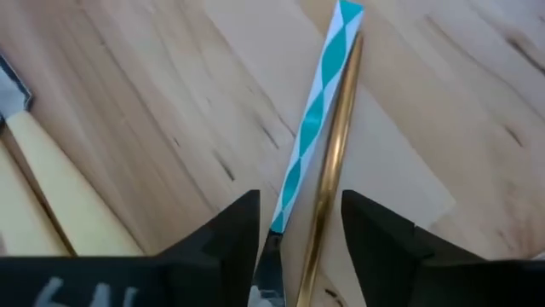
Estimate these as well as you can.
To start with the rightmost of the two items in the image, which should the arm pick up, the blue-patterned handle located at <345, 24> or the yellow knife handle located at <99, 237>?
the blue-patterned handle
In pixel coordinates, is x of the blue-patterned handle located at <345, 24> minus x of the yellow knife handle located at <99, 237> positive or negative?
positive
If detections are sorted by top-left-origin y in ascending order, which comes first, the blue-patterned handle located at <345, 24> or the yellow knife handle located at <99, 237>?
the blue-patterned handle
